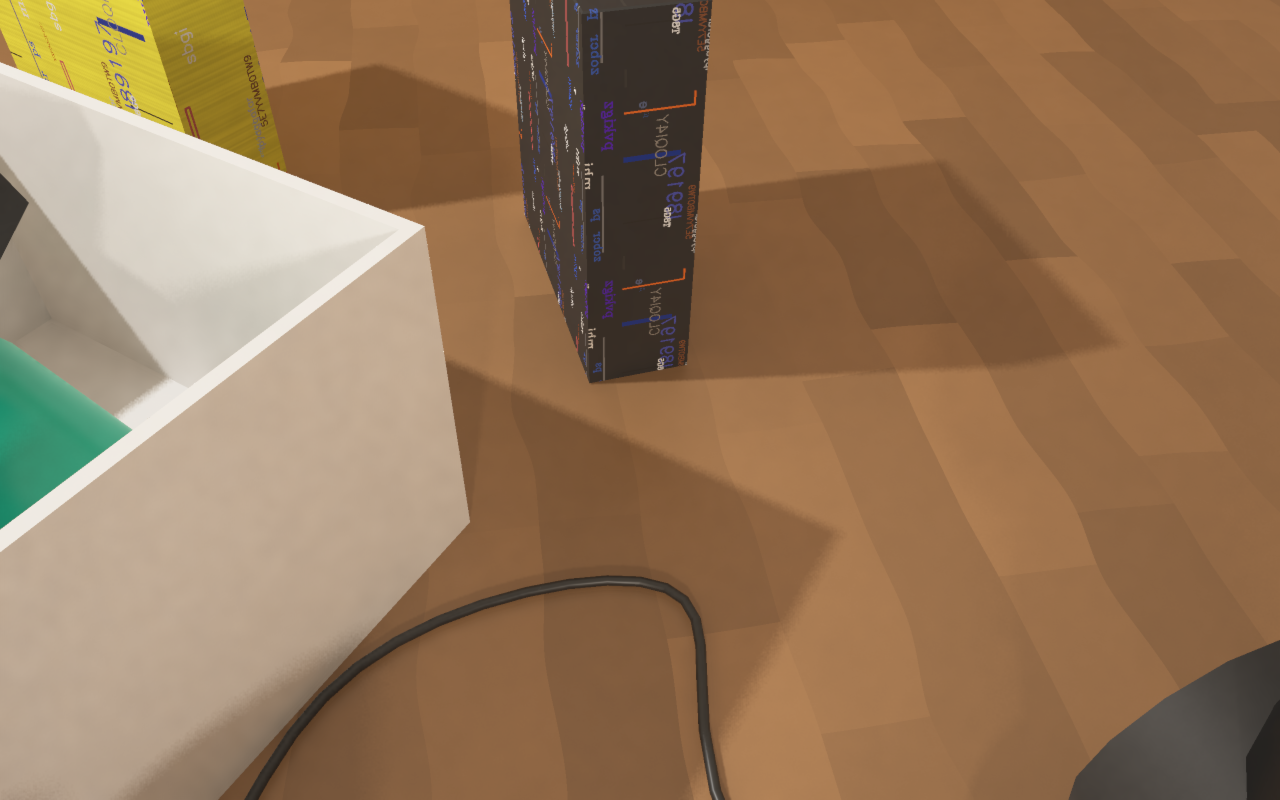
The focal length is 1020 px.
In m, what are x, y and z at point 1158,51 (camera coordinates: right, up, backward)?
(0.442, 0.297, -0.867)

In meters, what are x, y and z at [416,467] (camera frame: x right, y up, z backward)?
(-0.094, -0.028, -0.426)

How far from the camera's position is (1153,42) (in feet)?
2.885

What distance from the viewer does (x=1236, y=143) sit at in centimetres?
75.9

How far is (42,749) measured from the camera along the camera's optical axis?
0.300 m

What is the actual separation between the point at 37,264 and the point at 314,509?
0.292m

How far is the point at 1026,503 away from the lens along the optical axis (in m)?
0.503

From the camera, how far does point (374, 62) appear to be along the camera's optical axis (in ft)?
2.706

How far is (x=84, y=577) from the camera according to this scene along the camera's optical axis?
0.290m

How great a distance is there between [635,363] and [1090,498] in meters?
0.243

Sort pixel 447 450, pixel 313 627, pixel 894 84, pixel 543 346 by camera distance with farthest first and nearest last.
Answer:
pixel 894 84
pixel 543 346
pixel 447 450
pixel 313 627

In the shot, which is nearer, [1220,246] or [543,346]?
[543,346]

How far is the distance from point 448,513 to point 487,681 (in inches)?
3.16

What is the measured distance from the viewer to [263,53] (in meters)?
0.832

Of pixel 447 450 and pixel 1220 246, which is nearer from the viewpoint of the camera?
pixel 447 450

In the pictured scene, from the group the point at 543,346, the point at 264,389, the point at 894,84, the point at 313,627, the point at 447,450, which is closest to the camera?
the point at 264,389

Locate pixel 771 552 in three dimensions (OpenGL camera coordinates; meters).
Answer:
(0.062, -0.072, -0.478)

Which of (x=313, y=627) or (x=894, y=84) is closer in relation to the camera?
(x=313, y=627)

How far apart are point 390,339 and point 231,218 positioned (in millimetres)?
103

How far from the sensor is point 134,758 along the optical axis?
0.338 meters

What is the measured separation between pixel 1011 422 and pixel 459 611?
0.305 m

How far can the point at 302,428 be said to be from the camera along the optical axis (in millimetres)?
351

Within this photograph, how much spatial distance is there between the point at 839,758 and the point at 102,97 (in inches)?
22.61
